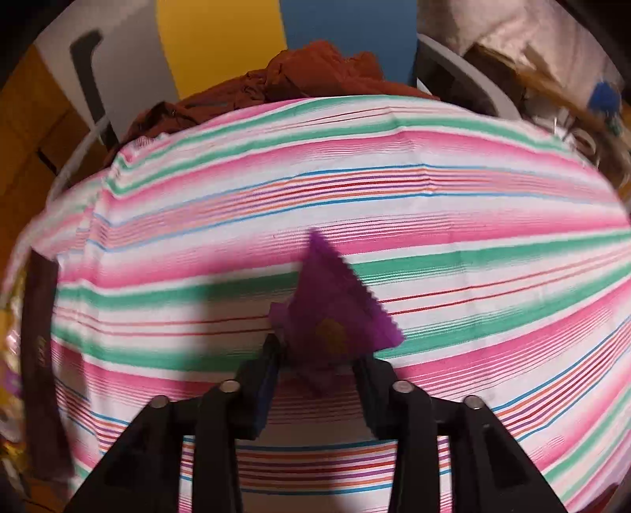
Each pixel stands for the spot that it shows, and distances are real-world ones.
Q: distance between the spot at (267, 395) and the spot at (314, 483)?
Answer:
about 81 millimeters
I need to know which of the spot at (267, 395) and the spot at (314, 483) is farther from the camera.
Answer:
the spot at (314, 483)
How far is the spot at (342, 147) from where the picture was taken?
Answer:
about 191 millimeters
Please report the distance between the lens and the spot at (479, 262).
Answer:
about 141 millimeters
